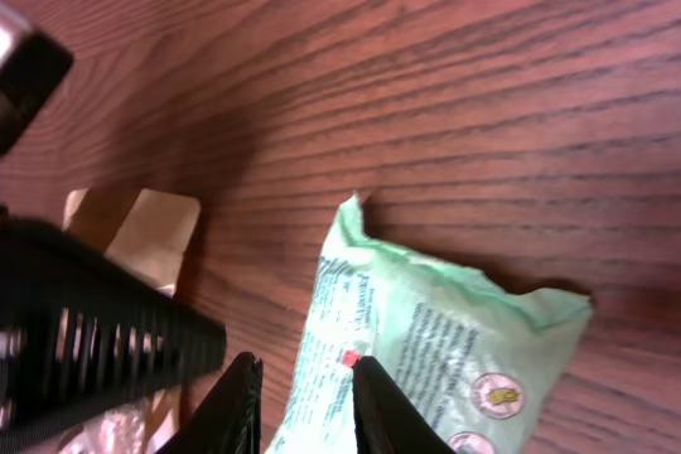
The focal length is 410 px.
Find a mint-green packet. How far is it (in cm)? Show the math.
Position in the image: (472, 344)
Endpoints: (307, 322), (536, 422)
Apparent size = √((536 - 307)² + (422 - 322)²) = 250 px
Real size ≈ 7.1 cm
Distance from the camera = focal length · real size / apparent size = 410 · 7.1 / 250 = 11.6 cm
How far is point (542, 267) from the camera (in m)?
0.117
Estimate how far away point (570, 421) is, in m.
0.115
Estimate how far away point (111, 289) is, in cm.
12.4
